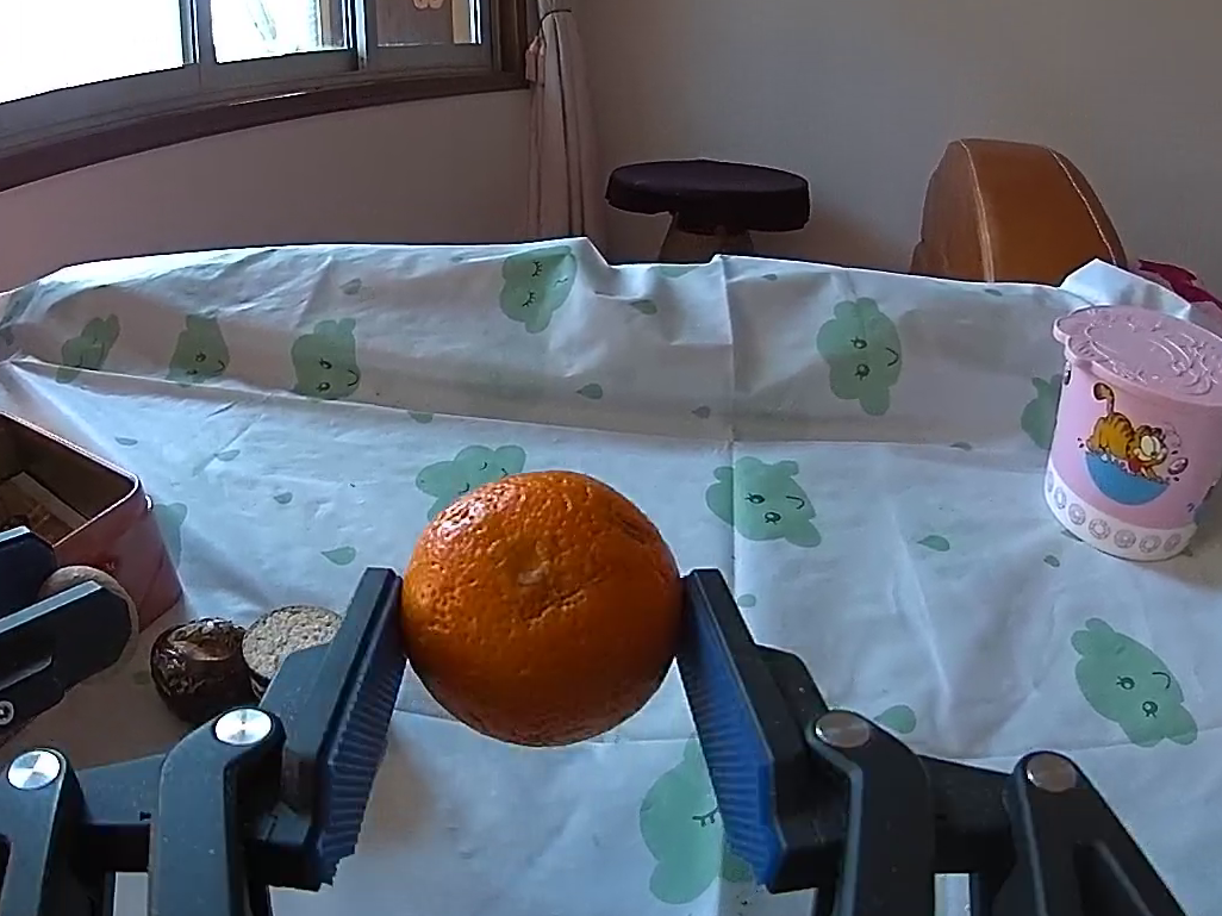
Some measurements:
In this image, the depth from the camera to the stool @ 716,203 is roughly 1888 millimeters.
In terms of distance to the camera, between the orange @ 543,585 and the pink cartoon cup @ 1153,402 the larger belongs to the pink cartoon cup.
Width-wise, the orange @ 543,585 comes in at 43 millimeters.
